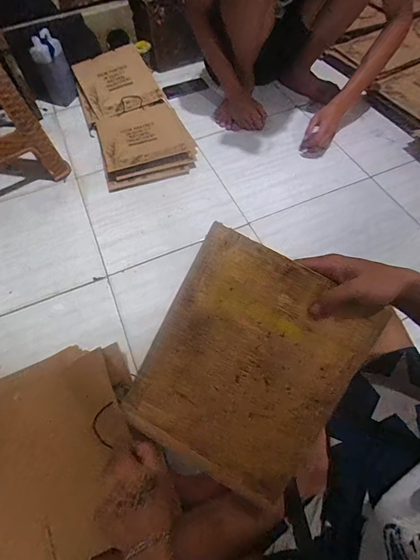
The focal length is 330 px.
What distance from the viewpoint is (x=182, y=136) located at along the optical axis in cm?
109.2

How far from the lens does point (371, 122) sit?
110.2 cm

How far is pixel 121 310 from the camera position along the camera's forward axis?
77.8 centimetres

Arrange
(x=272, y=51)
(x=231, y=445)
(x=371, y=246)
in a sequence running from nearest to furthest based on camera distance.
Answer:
1. (x=231, y=445)
2. (x=371, y=246)
3. (x=272, y=51)

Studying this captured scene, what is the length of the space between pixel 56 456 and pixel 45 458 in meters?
0.019

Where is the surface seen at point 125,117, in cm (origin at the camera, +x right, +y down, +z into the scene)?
(-29.6, -56.8, 114.6)

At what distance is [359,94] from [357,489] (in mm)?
1196

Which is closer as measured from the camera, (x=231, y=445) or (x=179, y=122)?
(x=231, y=445)

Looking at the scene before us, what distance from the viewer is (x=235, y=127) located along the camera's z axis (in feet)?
3.694

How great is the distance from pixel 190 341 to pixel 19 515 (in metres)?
0.351

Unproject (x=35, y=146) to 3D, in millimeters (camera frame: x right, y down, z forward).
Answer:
(-504, -384, 943)

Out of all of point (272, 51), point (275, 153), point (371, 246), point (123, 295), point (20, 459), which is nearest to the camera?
point (20, 459)

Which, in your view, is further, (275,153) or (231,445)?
(275,153)

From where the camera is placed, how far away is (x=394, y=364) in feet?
1.745

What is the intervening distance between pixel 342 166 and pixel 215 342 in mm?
838

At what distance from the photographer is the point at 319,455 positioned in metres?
0.506

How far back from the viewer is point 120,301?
2.603ft

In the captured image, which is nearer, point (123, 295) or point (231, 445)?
point (231, 445)

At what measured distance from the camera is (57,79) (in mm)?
1236

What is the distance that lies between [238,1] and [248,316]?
3.285 feet

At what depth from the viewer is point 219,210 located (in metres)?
0.938

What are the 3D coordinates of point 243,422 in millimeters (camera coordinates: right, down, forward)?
(43, 180, 414)

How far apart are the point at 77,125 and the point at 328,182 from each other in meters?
0.916
